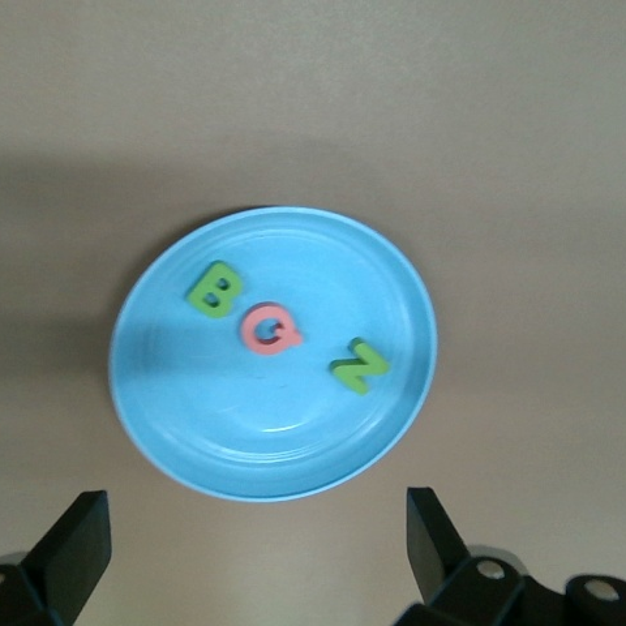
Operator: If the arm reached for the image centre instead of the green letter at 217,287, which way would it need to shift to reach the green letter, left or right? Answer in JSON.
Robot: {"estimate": "left"}
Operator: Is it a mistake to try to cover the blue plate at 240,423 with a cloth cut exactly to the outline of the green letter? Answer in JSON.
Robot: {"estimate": "yes"}
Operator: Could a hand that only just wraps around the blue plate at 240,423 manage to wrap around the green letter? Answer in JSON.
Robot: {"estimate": "yes"}
